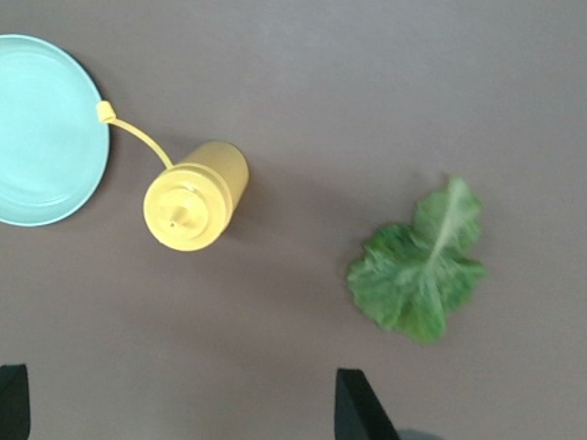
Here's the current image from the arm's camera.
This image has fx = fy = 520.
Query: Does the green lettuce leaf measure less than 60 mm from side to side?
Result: No.
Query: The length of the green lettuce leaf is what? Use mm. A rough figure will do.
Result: Roughly 155 mm.
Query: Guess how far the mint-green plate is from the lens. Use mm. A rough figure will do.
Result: Roughly 561 mm.
